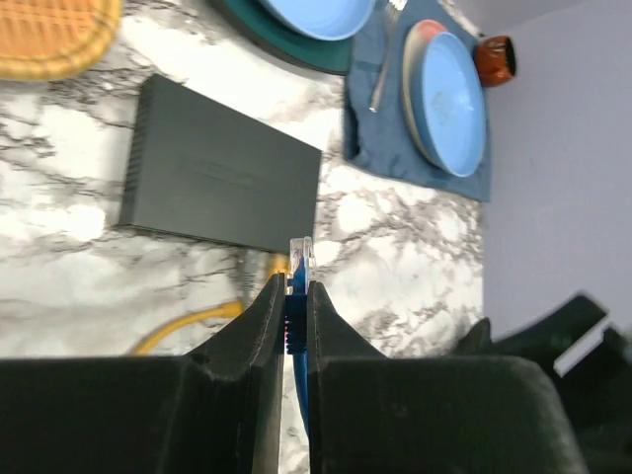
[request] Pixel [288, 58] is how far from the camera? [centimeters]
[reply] ~34.5 cm.
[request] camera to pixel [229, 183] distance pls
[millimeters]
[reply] ~282 mm.
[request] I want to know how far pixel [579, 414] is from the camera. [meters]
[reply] ~0.225 m.
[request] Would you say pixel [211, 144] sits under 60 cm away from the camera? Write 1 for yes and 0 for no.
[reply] 1
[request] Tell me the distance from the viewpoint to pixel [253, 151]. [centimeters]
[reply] ~29.8 cm.
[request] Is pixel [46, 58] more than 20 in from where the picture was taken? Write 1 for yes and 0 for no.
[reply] 0
